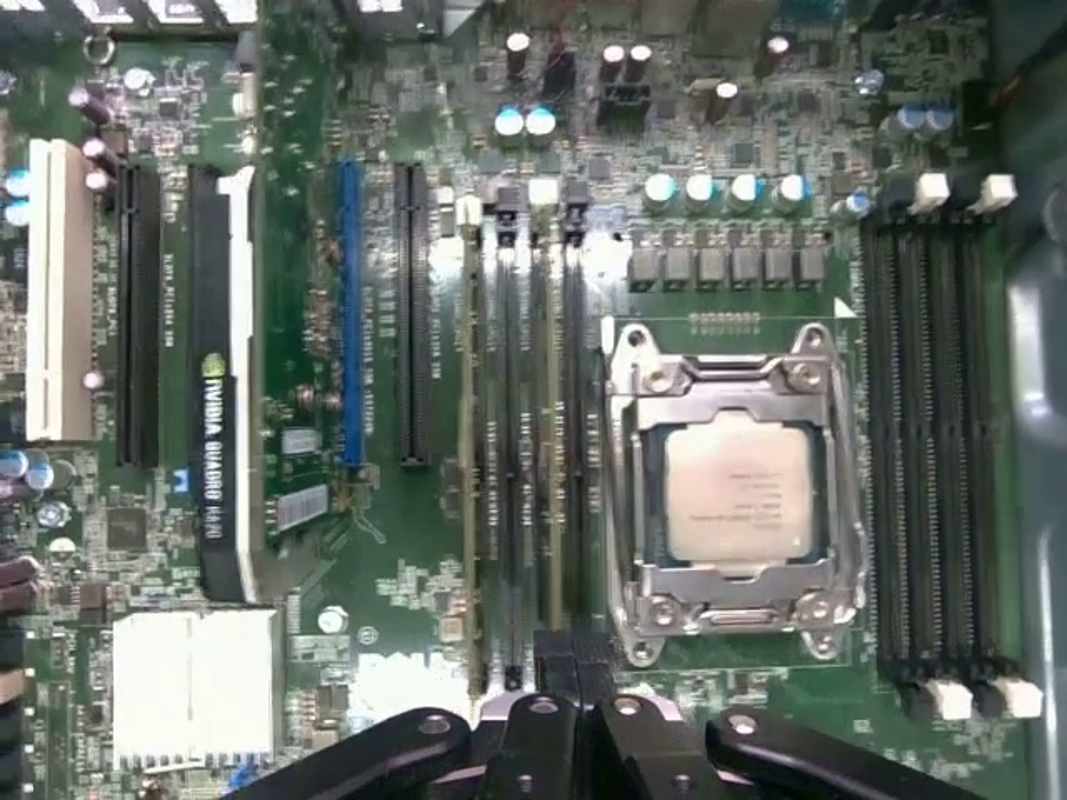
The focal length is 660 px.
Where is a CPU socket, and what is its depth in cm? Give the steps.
Location: (736, 532)
Endpoints: (603, 493), (858, 484)
Span in pixels = √((858 − 603)² + (493 − 484)²) = 255 px
Physical span ≈ 7.8 cm
Distance = focal length × physical span / span in pixels = 660 × 7.8 / 255 = 20.2 cm
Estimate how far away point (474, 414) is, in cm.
19.5
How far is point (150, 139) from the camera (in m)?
0.200
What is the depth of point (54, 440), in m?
0.194
